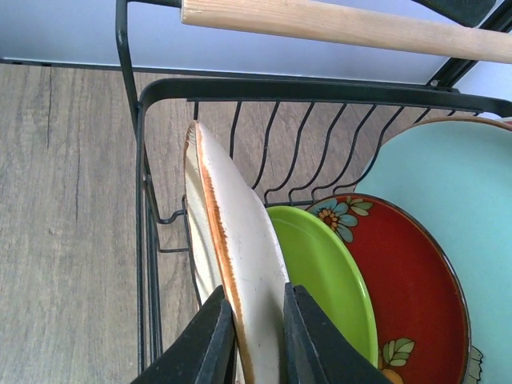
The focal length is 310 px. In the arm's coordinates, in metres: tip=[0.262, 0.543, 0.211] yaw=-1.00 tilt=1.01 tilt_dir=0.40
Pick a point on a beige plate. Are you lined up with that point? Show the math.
Beige plate: at (251, 287)
Where the gripper would land if lowered straight down: (259, 304)
Offset right in the image: about -0.006 m
Offset up in the image: about 0.002 m
Image right, in the arm's axes = (cos(yaw), sin(yaw)) = (cos(-1.00), sin(-1.00)) = (0.540, -0.841)
Image up, in the arm's axes = (-sin(yaw), cos(yaw)) = (0.841, 0.540)
Move = offset right * image right + offset up * image up = -0.006 * (0.540, -0.841) + 0.002 * (0.841, 0.540) = (-0.002, 0.006) m
Goal = tip + move = (0.262, 0.543) + (-0.002, 0.006) = (0.260, 0.549) m
Distance to move = sqrt((-0.002)^2 + 0.006^2) = 0.006 m
Lined up (within 0.02 m)? 0.006 < 0.02, so yes
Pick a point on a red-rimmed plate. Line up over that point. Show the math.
Red-rimmed plate: at (411, 282)
Where the gripper would land if lowered straight down: (259, 304)
Offset right in the image: about 0.118 m
Offset up in the image: about 0.034 m
Image right, in the arm's axes = (cos(yaw), sin(yaw)) = (cos(-1.00), sin(-1.00)) = (0.540, -0.841)
Image up, in the arm's axes = (-sin(yaw), cos(yaw)) = (0.841, 0.540)
Move = offset right * image right + offset up * image up = 0.118 * (0.540, -0.841) + 0.034 * (0.841, 0.540) = (0.092, -0.081) m
Goal = tip + move = (0.262, 0.543) + (0.092, -0.081) = (0.354, 0.462) m
Distance to move = sqrt(0.092^2 + (-0.081)^2) = 0.123 m
Lined up before the move (within 0.02 m)? 0.123 >= 0.02, so no
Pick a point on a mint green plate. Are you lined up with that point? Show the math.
Mint green plate: at (321, 264)
Where the gripper would land if lowered straight down: (259, 304)
Offset right in the image: about 0.061 m
Offset up in the image: about 0.043 m
Image right, in the arm's axes = (cos(yaw), sin(yaw)) = (cos(-1.00), sin(-1.00)) = (0.540, -0.841)
Image up, in the arm's axes = (-sin(yaw), cos(yaw)) = (0.841, 0.540)
Move = offset right * image right + offset up * image up = 0.061 * (0.540, -0.841) + 0.043 * (0.841, 0.540) = (0.069, -0.028) m
Goal = tip + move = (0.262, 0.543) + (0.069, -0.028) = (0.331, 0.515) m
Distance to move = sqrt(0.069^2 + (-0.028)^2) = 0.074 m
Lined up (within 0.02 m)? 0.074 >= 0.02, so no
